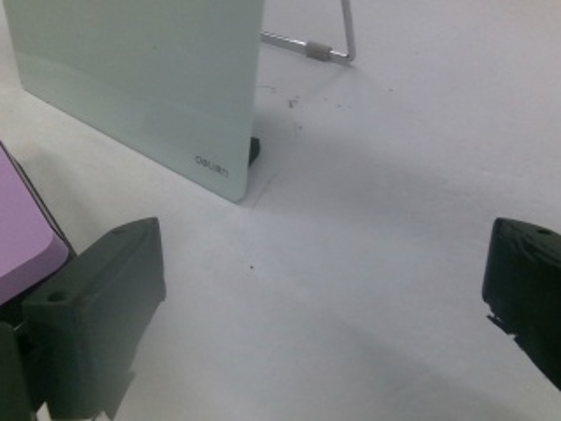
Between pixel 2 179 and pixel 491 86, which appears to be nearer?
pixel 2 179

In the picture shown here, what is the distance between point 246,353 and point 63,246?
87mm

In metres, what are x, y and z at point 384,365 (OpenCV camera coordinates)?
(0.038, 0.056, 0.136)

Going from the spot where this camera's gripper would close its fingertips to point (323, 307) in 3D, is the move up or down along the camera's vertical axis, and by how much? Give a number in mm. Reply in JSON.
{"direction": "down", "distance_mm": 31}

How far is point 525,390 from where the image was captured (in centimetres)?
12.7

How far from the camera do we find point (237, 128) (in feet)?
0.558

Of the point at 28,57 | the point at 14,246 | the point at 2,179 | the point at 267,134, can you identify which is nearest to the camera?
the point at 14,246

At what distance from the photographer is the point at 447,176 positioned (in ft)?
0.626

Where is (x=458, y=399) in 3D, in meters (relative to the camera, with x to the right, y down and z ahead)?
(0.060, 0.064, 0.127)

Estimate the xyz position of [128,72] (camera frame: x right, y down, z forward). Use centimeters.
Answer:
(-7.9, -7.2, 20.0)

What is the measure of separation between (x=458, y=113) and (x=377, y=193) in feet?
0.269

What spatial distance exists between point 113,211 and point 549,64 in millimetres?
285

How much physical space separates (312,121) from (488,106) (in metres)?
0.105

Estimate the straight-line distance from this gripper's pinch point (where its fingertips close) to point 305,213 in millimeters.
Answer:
72

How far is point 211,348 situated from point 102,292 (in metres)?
0.086

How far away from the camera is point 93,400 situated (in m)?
0.065

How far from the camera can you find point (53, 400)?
6.4cm

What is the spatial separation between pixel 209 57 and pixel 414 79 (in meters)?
0.145

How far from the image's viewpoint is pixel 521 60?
0.250 meters

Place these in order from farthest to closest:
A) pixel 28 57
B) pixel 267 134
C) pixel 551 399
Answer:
pixel 28 57 → pixel 267 134 → pixel 551 399

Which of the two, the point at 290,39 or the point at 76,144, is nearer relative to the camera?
the point at 76,144

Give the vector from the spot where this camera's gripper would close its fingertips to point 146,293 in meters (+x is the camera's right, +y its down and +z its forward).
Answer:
(-0.042, 0.011, -0.023)

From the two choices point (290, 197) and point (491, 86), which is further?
point (491, 86)

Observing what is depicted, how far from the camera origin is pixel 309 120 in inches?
9.02

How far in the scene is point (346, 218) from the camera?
0.179 meters

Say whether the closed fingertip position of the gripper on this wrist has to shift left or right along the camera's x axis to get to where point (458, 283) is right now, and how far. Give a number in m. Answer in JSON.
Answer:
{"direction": "right", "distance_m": 0.062}

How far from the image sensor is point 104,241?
0.278 ft
